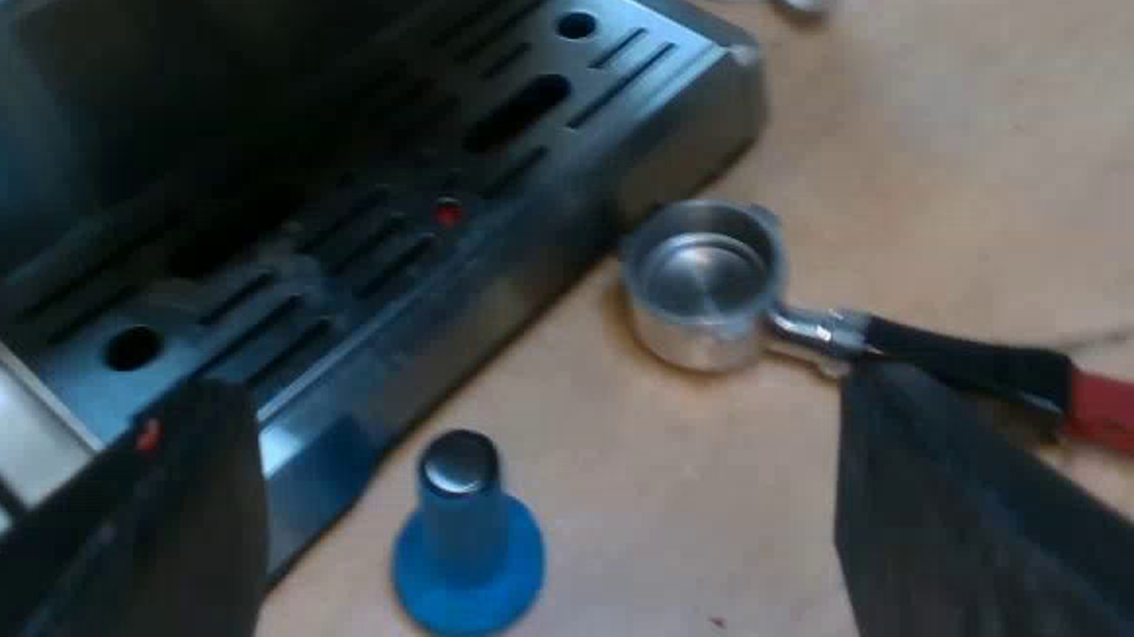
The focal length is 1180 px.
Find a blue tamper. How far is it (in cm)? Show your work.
Position in the image: (466, 563)
Edges: (401, 532), (538, 532)
Span in the image = 538 − 401 = 137 px
True span ≈ 4.5 cm
Distance = focal length × true span ÷ span in the image = 1180 × 4.5 ÷ 137 = 38.8 cm
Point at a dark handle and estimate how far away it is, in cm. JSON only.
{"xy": [1031, 378], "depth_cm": 41.0}
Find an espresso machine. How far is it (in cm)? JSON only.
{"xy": [266, 108], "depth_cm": 47.2}
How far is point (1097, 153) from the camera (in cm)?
51.9
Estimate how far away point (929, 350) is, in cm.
42.3
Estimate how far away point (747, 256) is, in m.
0.46
